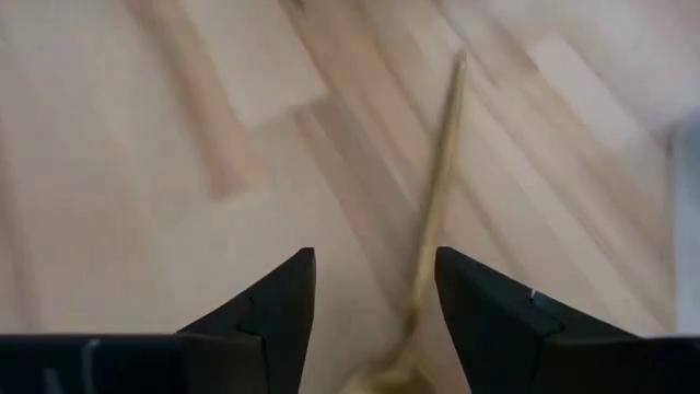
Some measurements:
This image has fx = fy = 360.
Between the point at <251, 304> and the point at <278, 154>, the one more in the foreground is the point at <251, 304>.
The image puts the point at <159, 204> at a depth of 14 cm.
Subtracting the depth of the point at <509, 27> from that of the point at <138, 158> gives -3 cm.
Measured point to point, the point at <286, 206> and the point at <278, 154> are 2 cm apart.
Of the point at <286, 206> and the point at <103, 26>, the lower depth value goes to the point at <286, 206>.
